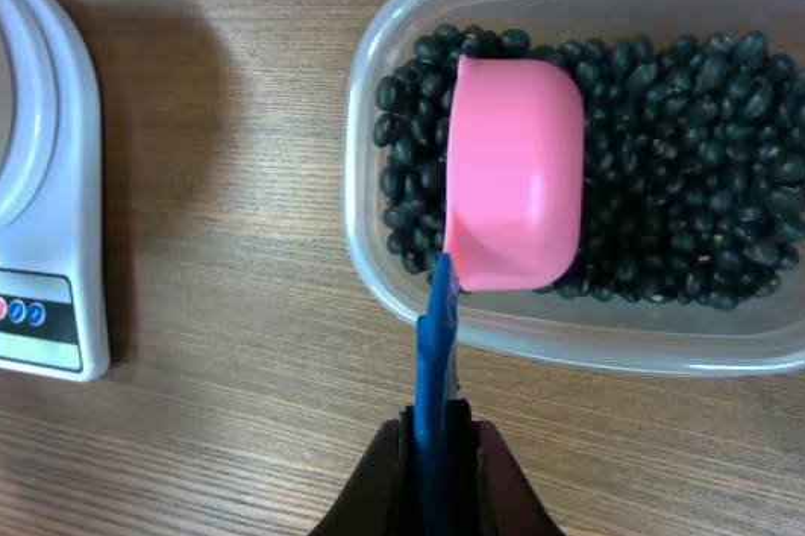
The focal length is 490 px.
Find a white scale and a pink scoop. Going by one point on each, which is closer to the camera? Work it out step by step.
White scale: pixel (34, 320), depth: about 26.8 cm
Pink scoop: pixel (516, 144), depth: about 13.4 cm
Compare the depths: 13.4 < 26.8
Answer: pink scoop
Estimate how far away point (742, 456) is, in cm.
20.4
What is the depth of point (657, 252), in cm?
17.6
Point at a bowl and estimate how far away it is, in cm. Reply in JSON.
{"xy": [601, 339], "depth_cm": 14.8}
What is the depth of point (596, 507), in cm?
22.1
